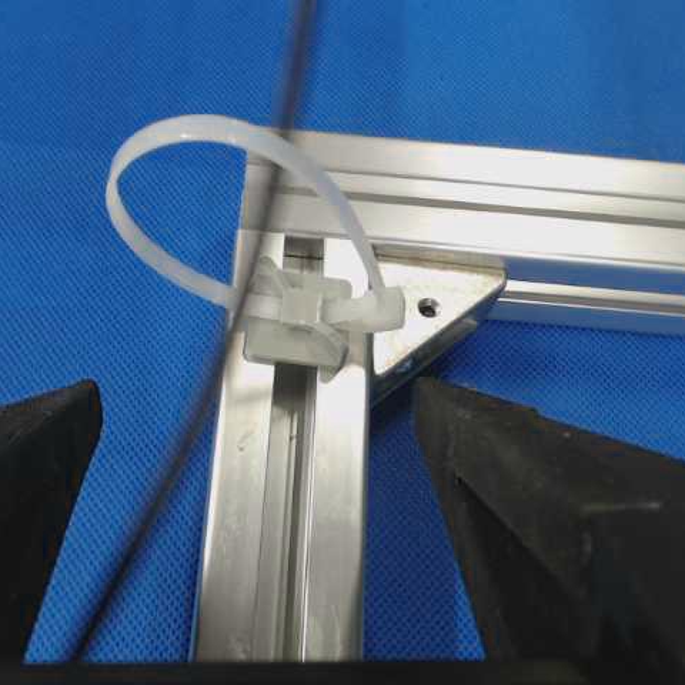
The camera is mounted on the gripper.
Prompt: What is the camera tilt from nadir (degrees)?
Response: approx. 30°

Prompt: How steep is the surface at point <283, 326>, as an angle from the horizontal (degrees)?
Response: approx. 20°

